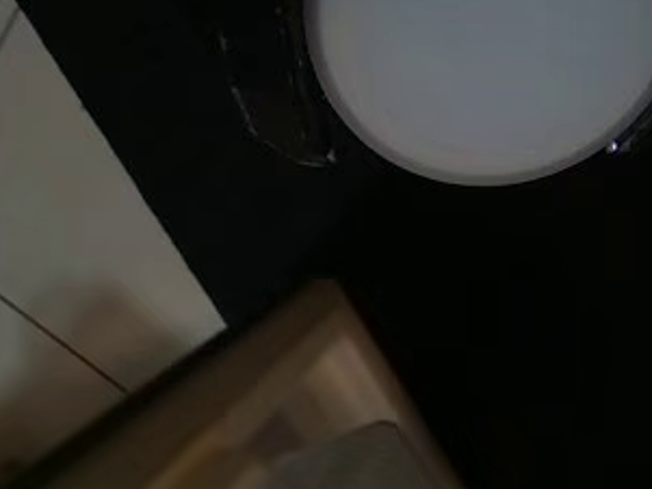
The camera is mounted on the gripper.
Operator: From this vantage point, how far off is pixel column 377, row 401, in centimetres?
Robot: 61.7
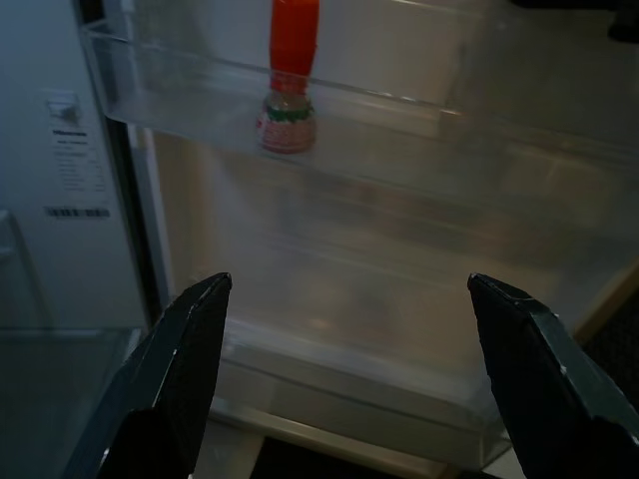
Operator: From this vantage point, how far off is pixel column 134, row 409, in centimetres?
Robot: 6.1
